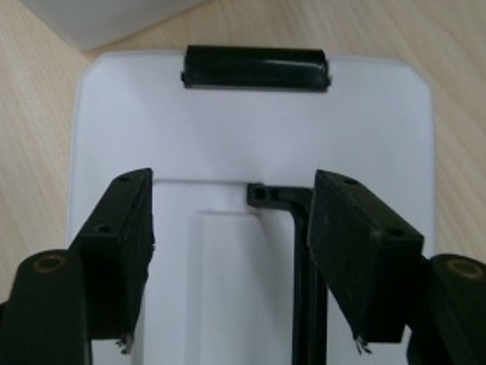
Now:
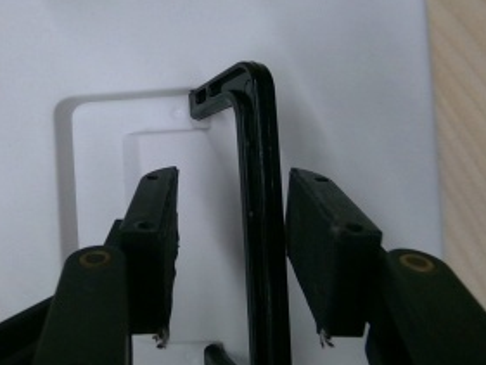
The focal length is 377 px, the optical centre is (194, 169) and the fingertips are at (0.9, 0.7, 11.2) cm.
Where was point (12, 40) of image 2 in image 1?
[108, 127]
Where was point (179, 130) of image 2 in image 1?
[236, 213]
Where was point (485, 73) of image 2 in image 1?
[475, 182]
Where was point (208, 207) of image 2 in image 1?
[260, 281]
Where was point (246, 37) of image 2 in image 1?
[295, 145]
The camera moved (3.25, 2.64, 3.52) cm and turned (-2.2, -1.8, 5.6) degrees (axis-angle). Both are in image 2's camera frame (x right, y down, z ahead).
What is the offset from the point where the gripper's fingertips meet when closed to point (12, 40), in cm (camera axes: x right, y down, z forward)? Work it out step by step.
Same point in image 1: (108, 127)
Lens distortion: small
With the camera's turn undone = (108, 127) rotated by (2.2, 1.8, -5.6) degrees = (116, 121)
Disparity in x = 116 - 12 = 104 px
Pixels from centre = 116 - 194 = -78 px
Depth = (focal length * move right - pixels from centre * move ahead) / disparity = (377 * 3.25 - (-78) * 3.52) / 104 = (1225.25 - (-274.56)) / 104 = 1499.81 / 104 = 14.4 cm
Right of the camera = (x - centre x) * depth / focal length = (12 - 194) * 14.4 / 377 = -7.0 cm
Down from the camera = (y - centre y) * depth / focal length = (40 - 169) * 14.4 / 377 = -4.9 cm
From the fingertips = (right, down, depth) - fingertips = (-7.0, -4.9, 14.4) - (0.9, 0.7, 11.2) = (-7.9, -5.6, 3.2) cm
If I closed now, would that point be between the fingertips? no
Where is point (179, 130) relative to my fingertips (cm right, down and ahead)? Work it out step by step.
Same point in image 1: (236, 213)
Lens distortion: small
With the camera's turn undone = (236, 213) rotated by (2.2, 1.8, -5.6) degrees = (251, 194)
Disparity in x = 251 - 179 = 72 px
Pixels from centre = 251 - 194 = 57 px
Depth = (focal length * move right - pixels from centre * move ahead) / disparity = (377 * 3.25 - 57 * 3.52) / 72 = (1225.25 - 200.64) / 72 = 1024.61 / 72 = 14.2 cm
Right of the camera = (x - centre x) * depth / focal length = (179 - 194) * 14.2 / 377 = -0.6 cm
Down from the camera = (y - centre y) * depth / focal length = (130 - 169) * 14.2 / 377 = -1.5 cm
From the fingertips = (right, down, depth) - fingertips = (-0.6, -1.5, 14.2) - (0.9, 0.7, 11.2) = (-1.5, -2.2, 3.0) cm
If I closed now, would that point be between the fingertips? no
